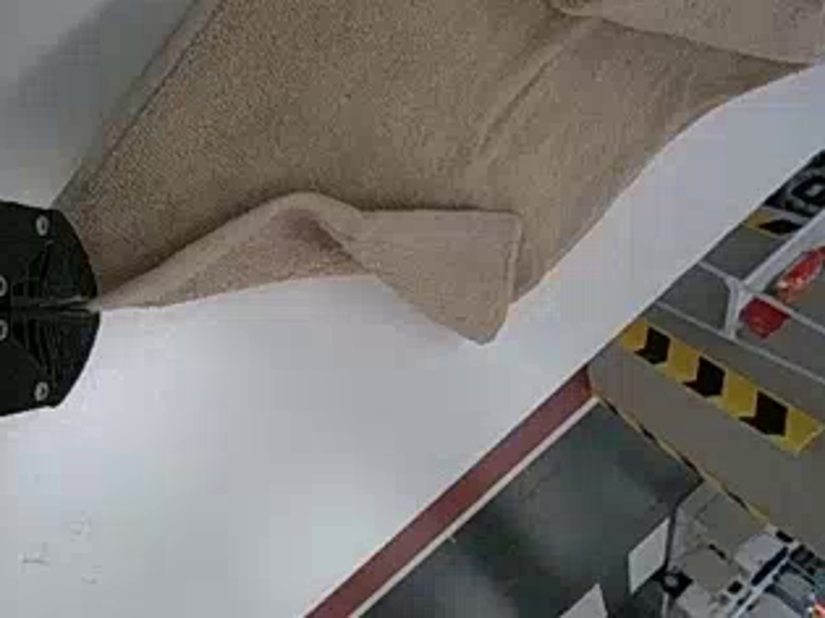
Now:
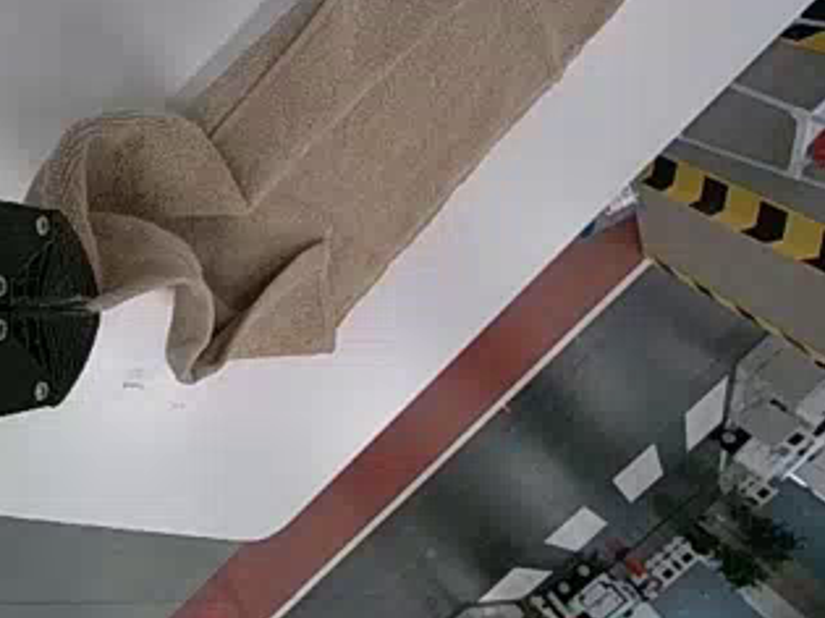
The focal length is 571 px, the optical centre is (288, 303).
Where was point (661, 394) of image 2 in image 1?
[605, 532]
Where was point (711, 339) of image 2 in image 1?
[652, 479]
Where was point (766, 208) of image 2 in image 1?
[705, 363]
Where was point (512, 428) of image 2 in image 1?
[457, 560]
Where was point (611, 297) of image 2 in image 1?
[560, 431]
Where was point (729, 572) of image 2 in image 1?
out of view
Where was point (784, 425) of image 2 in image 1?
[723, 572]
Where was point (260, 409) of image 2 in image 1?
[186, 583]
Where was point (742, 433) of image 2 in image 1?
[683, 577]
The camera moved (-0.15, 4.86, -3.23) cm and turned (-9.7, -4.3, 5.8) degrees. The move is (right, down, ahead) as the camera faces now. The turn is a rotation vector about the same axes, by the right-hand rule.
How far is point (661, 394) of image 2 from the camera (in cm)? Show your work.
In image 1: (605, 532)
Lens distortion: small
Corrected for the turn = (605, 532) rotated by (9.7, 4.3, -5.8) degrees = (664, 399)
Parallax in y = 399 - 394 = 5 px, too small to triangulate
Depth ≈ 466.2 cm
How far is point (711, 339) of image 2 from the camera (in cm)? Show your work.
In image 1: (652, 479)
Lens distortion: small
Corrected for the turn = (652, 479) rotated by (9.7, 4.3, -5.8) degrees = (714, 344)
Parallax in y = 344 - 339 = 5 px, too small to triangulate
Depth ≈ 440.2 cm
